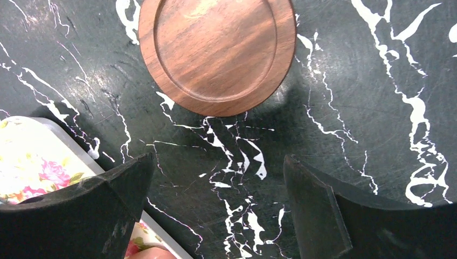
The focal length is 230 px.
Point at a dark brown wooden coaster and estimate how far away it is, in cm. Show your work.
Pixel: (217, 54)
Endpoints: (143, 58), (292, 58)
Size in pixels = 292 - 143 = 149 px
Actual size: about 8.7 cm
Distance from the camera = focal length * actual size / size in pixels = 230 * 8.7 / 149 = 13.4 cm
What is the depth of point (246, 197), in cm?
18.4
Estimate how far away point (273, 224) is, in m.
0.193
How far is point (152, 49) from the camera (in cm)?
13.6
